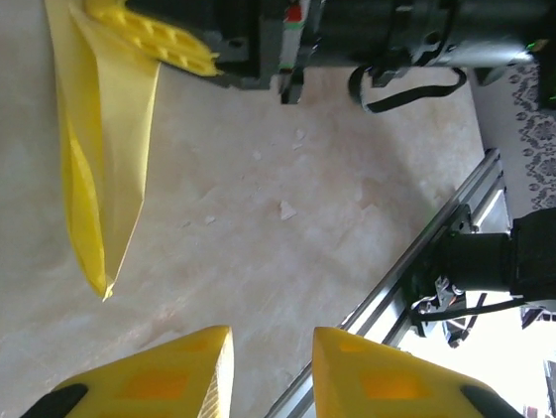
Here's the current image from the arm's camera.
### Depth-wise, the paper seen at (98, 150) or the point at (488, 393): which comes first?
the point at (488, 393)

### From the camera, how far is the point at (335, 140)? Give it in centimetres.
30.9 cm

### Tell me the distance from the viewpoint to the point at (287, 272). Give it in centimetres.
25.8 cm

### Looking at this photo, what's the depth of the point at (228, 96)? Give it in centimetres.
23.0 cm

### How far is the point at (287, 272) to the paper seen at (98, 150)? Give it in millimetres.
143 mm

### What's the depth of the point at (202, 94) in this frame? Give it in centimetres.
21.7 cm

